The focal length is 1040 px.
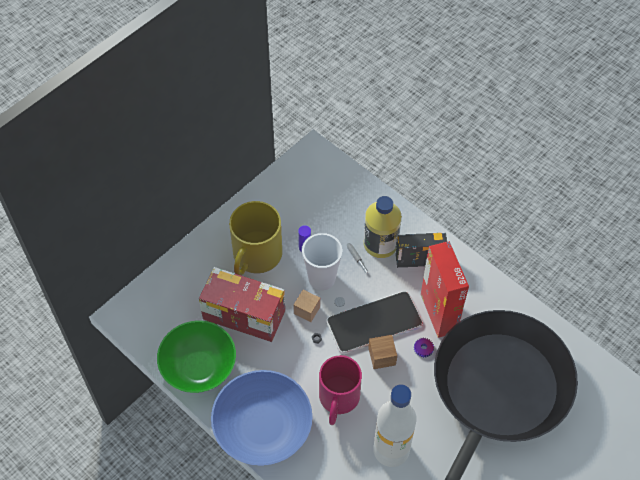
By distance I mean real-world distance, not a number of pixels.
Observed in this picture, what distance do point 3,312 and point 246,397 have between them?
114.0 centimetres

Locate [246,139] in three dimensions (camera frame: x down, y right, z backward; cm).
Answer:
(-20.8, -15.2, -215.6)

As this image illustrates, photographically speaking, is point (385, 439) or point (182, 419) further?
point (182, 419)

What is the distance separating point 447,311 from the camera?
5.712 feet

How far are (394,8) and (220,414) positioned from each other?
184.4 cm

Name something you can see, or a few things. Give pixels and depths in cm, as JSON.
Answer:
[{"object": "pan", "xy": [503, 379], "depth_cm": 177.8}, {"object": "bowl", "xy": [196, 356], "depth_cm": 179.8}]

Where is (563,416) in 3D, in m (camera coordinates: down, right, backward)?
(0.289, 0.398, -1.701)

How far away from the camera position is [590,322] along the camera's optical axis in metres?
2.651

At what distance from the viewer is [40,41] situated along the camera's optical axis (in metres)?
3.142

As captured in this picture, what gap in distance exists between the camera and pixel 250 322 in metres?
1.779

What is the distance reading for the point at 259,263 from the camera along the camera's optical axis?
1.860 meters

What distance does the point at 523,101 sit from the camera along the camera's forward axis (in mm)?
3026

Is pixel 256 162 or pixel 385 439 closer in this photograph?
pixel 385 439

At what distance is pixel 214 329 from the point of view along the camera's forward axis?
179.1 cm

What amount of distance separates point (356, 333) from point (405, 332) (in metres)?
0.086

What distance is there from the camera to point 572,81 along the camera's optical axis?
306.6 centimetres

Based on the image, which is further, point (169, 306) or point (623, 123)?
point (623, 123)

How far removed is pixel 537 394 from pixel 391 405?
1.137 feet
